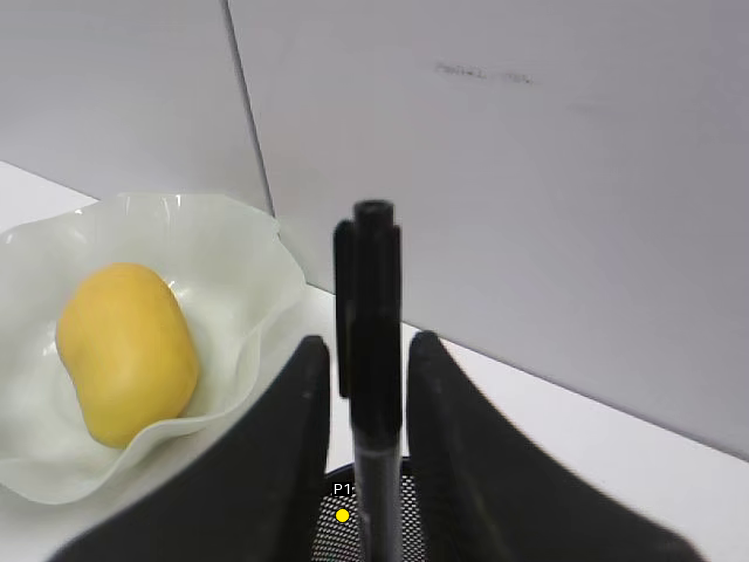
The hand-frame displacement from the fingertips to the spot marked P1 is 1.0 cm to the left, 9.4 cm down and 5.0 cm forward.
